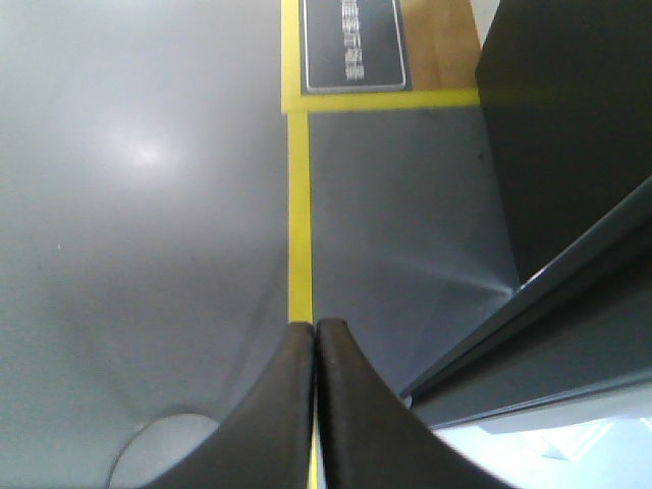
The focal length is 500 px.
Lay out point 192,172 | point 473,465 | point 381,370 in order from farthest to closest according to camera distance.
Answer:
point 192,172 > point 381,370 > point 473,465

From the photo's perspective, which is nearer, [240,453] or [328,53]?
[240,453]

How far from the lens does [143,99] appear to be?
1343mm

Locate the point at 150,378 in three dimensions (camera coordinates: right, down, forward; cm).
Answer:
(-33.3, 31.5, 103.8)

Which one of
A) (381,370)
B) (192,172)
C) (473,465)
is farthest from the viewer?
(192,172)

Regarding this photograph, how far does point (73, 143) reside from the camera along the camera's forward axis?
4.201 ft

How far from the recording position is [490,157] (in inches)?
48.89

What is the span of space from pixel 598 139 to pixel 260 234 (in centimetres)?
70.2

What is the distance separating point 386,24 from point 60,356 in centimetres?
122.3

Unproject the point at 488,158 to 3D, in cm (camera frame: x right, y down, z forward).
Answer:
(43.9, -16.7, 124.1)

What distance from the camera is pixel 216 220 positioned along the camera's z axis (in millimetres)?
1184

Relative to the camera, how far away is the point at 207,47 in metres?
1.431

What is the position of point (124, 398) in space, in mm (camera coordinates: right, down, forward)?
(-380, 352, 1025)

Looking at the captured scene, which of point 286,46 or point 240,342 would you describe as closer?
point 240,342

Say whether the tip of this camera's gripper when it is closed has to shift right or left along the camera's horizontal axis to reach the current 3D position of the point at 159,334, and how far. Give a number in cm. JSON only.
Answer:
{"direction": "left", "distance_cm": 32.4}

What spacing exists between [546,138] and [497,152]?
22.5 cm

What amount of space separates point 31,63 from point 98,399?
96.0 centimetres

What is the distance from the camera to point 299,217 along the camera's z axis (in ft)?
3.884

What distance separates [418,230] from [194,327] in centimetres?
55.0

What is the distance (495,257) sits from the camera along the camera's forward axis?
1135mm

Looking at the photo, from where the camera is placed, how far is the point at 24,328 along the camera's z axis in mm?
1080

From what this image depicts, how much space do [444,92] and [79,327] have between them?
3.498ft

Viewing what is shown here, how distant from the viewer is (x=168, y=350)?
1054 millimetres

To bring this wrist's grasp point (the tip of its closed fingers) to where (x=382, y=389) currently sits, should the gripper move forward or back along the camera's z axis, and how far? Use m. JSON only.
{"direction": "back", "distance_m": 0.038}

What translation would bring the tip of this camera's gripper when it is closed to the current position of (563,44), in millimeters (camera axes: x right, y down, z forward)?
(449, -354, 772)

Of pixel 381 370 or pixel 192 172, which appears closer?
pixel 381 370

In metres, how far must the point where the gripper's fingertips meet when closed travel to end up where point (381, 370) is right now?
0.874
